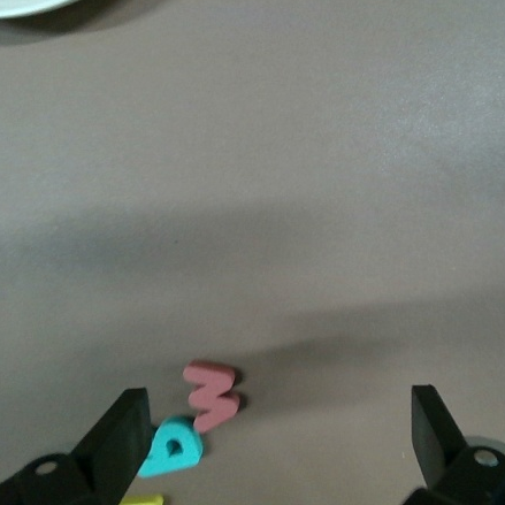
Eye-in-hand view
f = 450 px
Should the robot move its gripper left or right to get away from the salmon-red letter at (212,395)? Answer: right
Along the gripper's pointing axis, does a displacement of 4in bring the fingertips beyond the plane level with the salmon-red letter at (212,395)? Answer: yep
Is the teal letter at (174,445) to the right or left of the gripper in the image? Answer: left
